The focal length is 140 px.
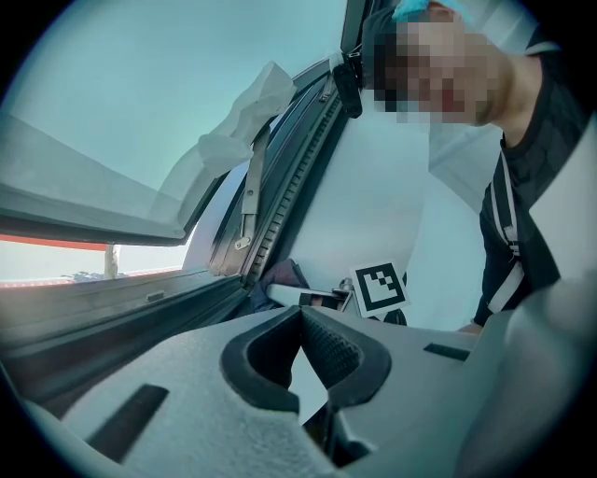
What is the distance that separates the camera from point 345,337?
61mm

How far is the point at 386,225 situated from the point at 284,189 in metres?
0.216

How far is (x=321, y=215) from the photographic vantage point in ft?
0.931

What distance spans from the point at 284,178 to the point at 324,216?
0.108 metres

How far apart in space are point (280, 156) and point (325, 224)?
0.170 m

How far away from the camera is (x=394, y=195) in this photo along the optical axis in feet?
0.872

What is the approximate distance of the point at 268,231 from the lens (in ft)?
0.749

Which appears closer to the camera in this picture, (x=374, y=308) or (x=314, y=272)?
(x=374, y=308)

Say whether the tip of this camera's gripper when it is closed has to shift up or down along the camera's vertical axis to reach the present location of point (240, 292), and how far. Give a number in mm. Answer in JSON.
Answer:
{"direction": "down", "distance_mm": 34}

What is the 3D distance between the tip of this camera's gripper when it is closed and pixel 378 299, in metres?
0.096

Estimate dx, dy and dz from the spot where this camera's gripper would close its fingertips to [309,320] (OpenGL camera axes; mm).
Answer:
(0, -4, 23)

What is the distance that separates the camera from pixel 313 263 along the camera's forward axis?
274 mm

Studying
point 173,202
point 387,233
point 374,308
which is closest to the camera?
point 374,308

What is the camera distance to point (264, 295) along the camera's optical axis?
0.692 ft

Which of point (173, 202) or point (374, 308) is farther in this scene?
point (173, 202)

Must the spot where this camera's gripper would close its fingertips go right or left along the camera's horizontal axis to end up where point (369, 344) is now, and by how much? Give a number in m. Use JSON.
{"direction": "right", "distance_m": 0.027}

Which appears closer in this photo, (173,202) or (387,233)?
(173,202)

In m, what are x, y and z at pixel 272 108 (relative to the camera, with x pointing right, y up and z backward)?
(-0.044, 0.235, -0.203)

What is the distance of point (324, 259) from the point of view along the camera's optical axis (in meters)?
0.272

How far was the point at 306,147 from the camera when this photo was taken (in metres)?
0.251

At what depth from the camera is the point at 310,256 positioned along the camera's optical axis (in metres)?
0.278

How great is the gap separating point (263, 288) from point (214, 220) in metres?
0.199

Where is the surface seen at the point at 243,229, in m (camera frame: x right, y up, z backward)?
(-0.097, 0.014, -0.246)

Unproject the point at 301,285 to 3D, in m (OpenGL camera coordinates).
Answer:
(0.007, -0.078, -0.218)

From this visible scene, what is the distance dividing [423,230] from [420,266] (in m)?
0.081

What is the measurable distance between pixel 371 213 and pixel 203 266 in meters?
0.374

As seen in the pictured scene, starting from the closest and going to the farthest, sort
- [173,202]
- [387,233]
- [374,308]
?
1. [374,308]
2. [173,202]
3. [387,233]
